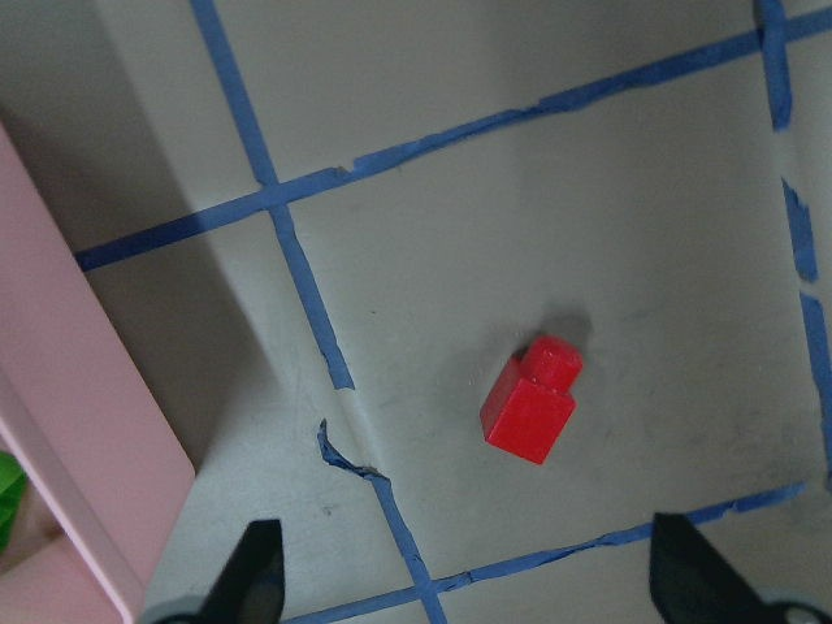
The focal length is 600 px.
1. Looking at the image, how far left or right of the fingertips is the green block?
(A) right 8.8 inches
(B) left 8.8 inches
(B)
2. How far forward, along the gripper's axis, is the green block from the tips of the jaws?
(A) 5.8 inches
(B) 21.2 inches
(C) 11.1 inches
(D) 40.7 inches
(A)
